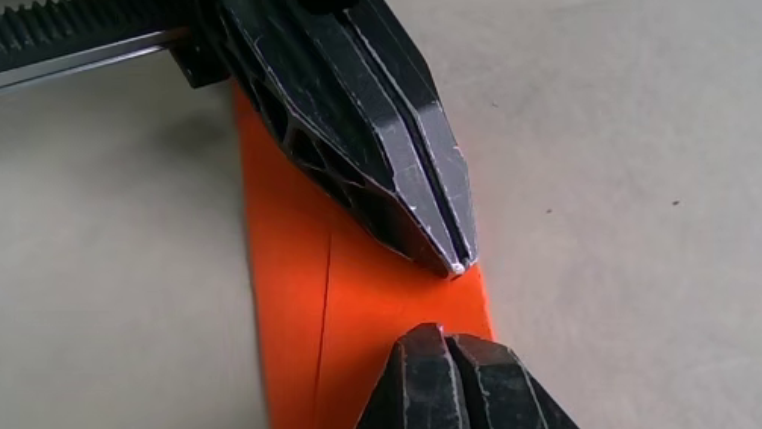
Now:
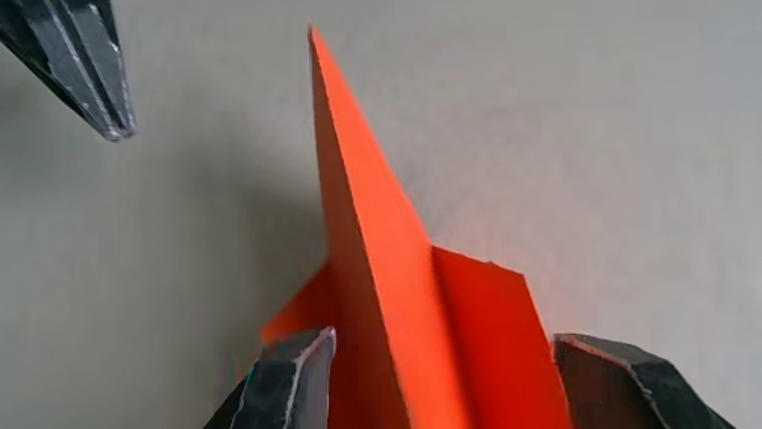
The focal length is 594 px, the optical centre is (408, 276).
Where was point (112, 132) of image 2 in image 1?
moved
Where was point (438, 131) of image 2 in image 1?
[433, 42]
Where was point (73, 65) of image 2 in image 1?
moved
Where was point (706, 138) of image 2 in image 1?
[745, 27]
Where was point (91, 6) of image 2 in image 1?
moved
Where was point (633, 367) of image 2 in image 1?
on the gripper
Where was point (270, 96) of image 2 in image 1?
hidden
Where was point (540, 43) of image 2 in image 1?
out of view
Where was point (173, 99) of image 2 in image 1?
hidden
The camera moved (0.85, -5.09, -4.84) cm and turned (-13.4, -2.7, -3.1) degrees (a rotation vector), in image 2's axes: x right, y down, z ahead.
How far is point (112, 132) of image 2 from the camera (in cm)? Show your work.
Same point in image 1: it moved, so can't triangulate
Depth by eye ≈ 14.1 cm
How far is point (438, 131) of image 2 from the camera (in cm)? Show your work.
Same point in image 1: (433, 42)
Lens distortion: small
Without the rotation = (433, 42) rotated by (13.4, 2.7, 3.1) degrees = (485, -137)
Disparity in y = -137 - 131 = -268 px
Pixels from centre = -137 - 276 = -413 px
Depth = (focal length × move down - pixels from centre × move ahead) / disparity = (594 × (-5.09) - (-413) × (-4.84)) / (-268) = (-3023.46 - 1998.92) / (-268) = -5022.38 / (-268) = 18.7 cm
